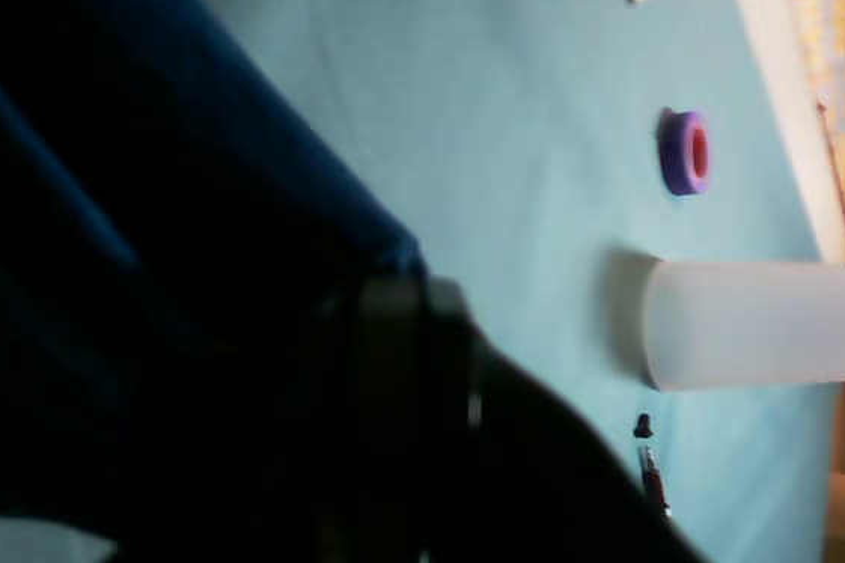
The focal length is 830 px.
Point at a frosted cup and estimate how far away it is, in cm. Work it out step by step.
Position in the image: (750, 324)
Opposite edges: (783, 262), (783, 383)
Size in pixels = 383 - 262 = 121 px
True size ≈ 6.5 cm
Distance from the camera = focal length · true size / size in pixels = 830 · 6.5 / 121 = 44.6 cm
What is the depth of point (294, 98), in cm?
23.6
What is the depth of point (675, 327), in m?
0.469
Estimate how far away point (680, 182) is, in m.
0.502
